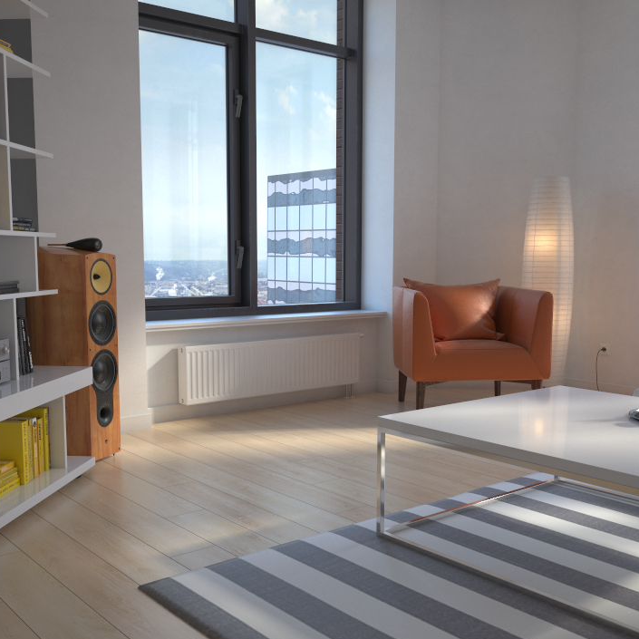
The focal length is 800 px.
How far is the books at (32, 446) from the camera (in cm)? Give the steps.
Edge pixels: (12, 418), (37, 475)
True span ≈ 26.4 cm
Span in the image = sqrt((37 - 12)^2 + (475 - 418)^2) = 62 px
Distance from the camera = focal length * true span / span in the image = 800 * 26.4 / 62 = 340.6 cm
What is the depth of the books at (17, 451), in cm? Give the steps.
Edge pixels: (20, 417), (22, 485)
True span ≈ 28.0 cm
Span in the image = sqrt((22 - 20)^2 + (485 - 417)^2) = 68 px
Distance from the camera = focal length * true span / span in the image = 800 * 28.0 / 68 = 329.4 cm
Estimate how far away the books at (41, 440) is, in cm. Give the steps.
Edge pixels: (25, 411), (49, 469)
True span ≈ 27.1 cm
Span in the image = sqrt((49 - 25)^2 + (469 - 411)^2) = 63 px
Distance from the camera = focal length * true span / span in the image = 800 * 27.1 / 63 = 344.1 cm
